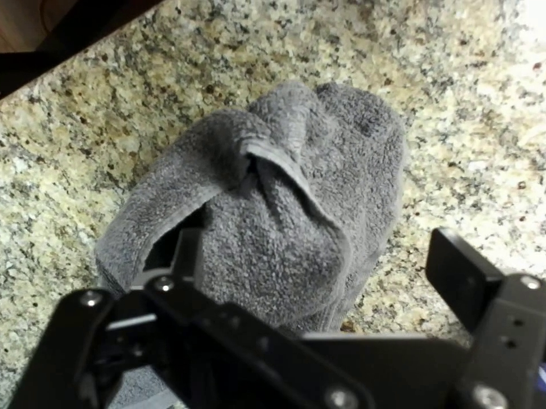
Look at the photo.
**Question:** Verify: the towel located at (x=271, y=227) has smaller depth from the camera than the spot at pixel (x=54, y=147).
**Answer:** Yes

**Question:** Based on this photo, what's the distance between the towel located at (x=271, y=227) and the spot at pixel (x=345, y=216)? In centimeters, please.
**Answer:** Approx. 4.7 cm

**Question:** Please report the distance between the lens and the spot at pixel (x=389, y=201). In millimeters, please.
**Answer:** Approx. 319 mm

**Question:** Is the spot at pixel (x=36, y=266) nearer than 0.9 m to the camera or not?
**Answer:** Yes

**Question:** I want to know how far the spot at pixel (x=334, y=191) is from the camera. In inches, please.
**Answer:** Approx. 9.1 in

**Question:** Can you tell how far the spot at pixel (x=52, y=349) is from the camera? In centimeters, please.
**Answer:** Approx. 8.7 cm

